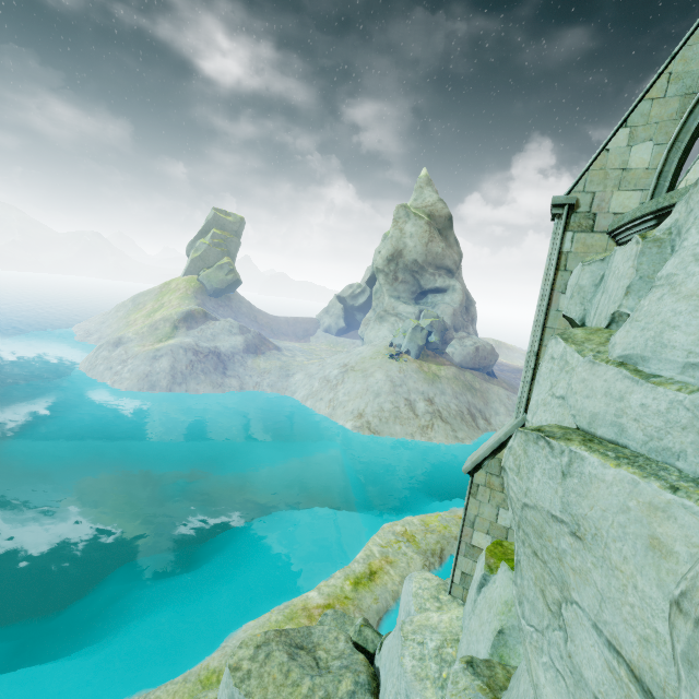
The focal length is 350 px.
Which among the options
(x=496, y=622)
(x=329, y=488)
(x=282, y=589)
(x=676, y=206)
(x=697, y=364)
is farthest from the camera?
(x=329, y=488)

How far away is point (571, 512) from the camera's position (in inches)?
77.2

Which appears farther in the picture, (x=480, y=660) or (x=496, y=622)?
(x=496, y=622)

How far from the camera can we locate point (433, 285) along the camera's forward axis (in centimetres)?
5144

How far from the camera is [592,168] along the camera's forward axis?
283 inches

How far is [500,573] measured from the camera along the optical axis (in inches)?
247

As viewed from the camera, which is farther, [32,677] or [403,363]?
[403,363]

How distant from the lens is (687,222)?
126 inches

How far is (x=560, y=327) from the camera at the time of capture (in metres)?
7.67

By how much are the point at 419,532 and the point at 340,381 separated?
21902 millimetres

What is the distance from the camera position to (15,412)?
37.4m

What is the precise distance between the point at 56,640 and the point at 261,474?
52.1 ft

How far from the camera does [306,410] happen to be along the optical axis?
3903 cm

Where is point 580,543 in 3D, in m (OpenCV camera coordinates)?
(1.28, 1.07, 1.93)

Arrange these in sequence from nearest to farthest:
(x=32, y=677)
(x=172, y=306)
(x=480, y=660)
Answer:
(x=480, y=660) → (x=32, y=677) → (x=172, y=306)

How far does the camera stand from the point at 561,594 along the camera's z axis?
85.7 inches

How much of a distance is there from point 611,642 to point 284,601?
16.6m

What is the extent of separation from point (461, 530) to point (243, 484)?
25.2 m

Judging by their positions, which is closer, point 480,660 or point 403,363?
point 480,660

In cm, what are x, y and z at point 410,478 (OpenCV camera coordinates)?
(530, 1132, 3058)

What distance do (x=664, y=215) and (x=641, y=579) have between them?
595cm

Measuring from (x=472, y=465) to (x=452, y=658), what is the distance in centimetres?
380

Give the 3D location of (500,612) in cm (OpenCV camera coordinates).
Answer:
(255, 443, 589)
